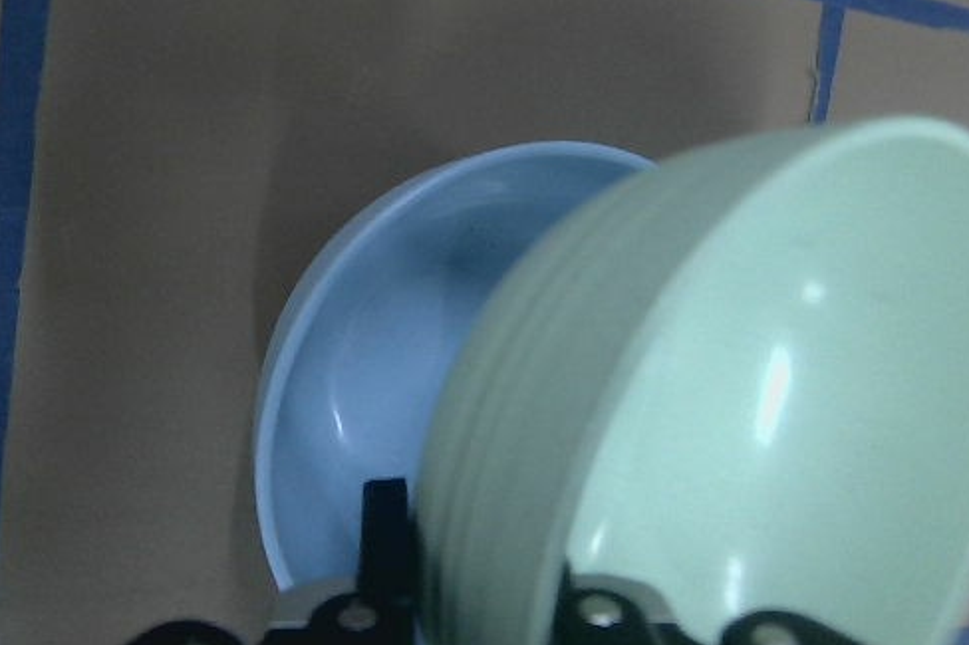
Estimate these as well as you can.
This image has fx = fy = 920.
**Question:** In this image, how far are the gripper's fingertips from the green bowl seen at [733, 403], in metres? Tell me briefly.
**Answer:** 0.09m from the fingertips.

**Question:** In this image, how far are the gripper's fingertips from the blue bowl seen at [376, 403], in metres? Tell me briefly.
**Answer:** 0.09m from the fingertips.

